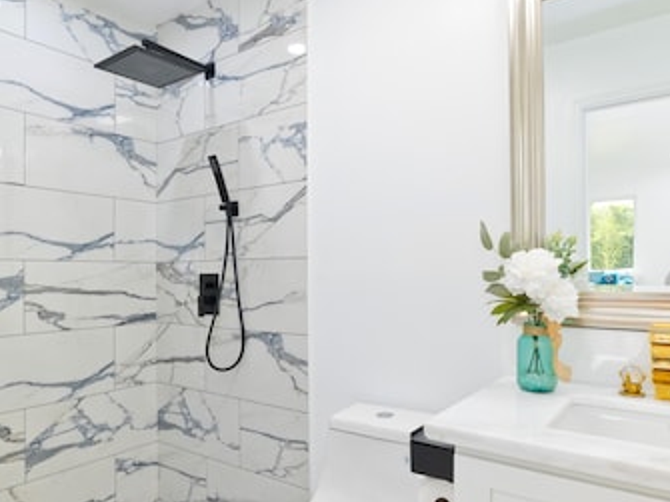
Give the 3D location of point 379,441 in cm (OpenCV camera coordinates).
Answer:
(14, 59, 154)

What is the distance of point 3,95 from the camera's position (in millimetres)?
2020

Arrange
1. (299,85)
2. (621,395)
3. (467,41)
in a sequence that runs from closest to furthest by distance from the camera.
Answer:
1. (621,395)
2. (467,41)
3. (299,85)

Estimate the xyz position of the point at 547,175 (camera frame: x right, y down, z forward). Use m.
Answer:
(0.61, -0.21, 1.43)

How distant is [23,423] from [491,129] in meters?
2.04

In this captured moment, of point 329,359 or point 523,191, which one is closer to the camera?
point 523,191

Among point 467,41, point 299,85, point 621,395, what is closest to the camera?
point 621,395

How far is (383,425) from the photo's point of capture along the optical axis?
1.55 metres

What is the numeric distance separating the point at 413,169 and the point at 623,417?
95cm

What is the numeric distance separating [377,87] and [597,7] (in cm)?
70

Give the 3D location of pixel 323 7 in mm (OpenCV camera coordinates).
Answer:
(-40, -908, 1946)

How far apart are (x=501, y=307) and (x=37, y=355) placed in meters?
1.81

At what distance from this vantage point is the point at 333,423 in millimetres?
1632

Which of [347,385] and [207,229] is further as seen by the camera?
[207,229]

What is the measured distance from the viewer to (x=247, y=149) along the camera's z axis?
84.9 inches

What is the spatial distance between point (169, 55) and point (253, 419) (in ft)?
4.95

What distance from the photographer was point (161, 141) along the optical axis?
253 cm

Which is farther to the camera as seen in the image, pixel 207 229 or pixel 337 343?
pixel 207 229

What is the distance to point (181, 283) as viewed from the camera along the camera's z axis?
2.38 metres

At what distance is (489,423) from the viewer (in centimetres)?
106

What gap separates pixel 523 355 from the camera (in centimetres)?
132

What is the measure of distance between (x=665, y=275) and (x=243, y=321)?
1.53 meters

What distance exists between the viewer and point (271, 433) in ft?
6.60
